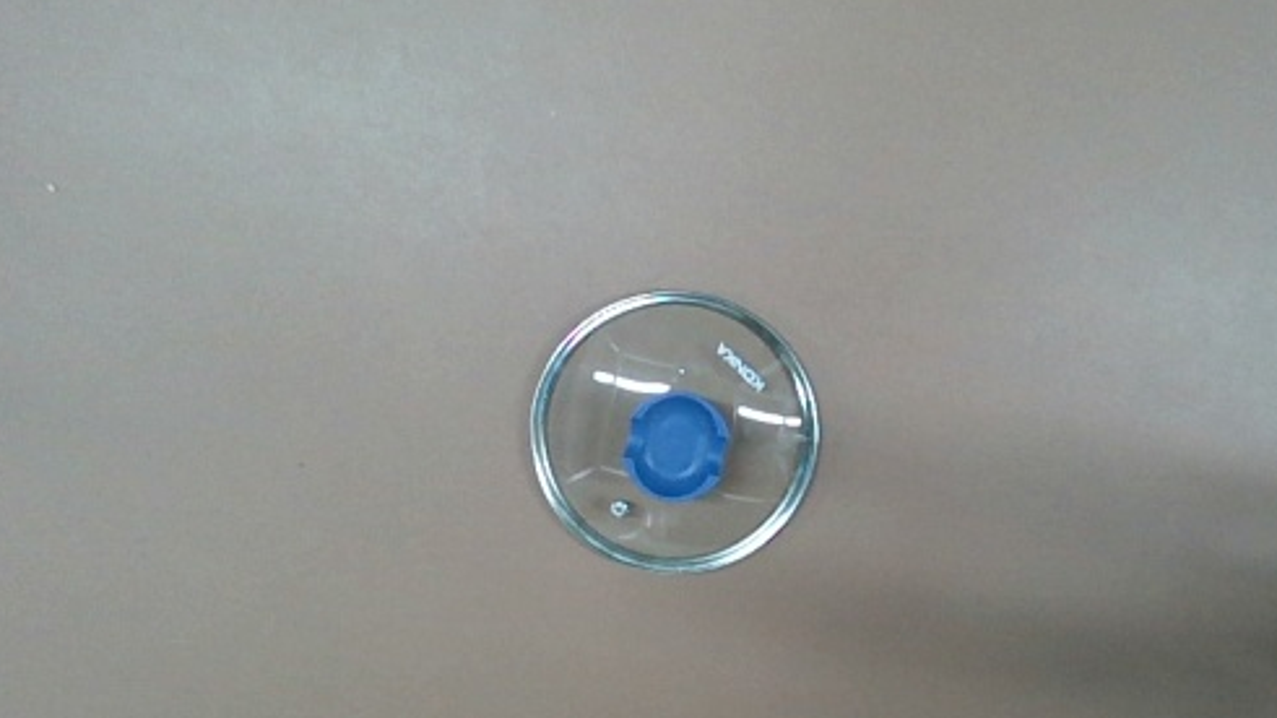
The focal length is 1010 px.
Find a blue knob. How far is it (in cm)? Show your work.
Pixel: (677, 433)
Edge pixels: (666, 500), (687, 393)
Apparent size = sqrt((687 - 666)^2 + (500 - 393)^2) = 109 px
Physical size: about 6.0 cm
Distance from the camera = focal length * physical size / apparent size = 1010 * 6.0 / 109 = 55.6 cm
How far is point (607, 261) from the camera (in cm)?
59.3
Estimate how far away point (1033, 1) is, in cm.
58.4
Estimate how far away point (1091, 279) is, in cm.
61.3
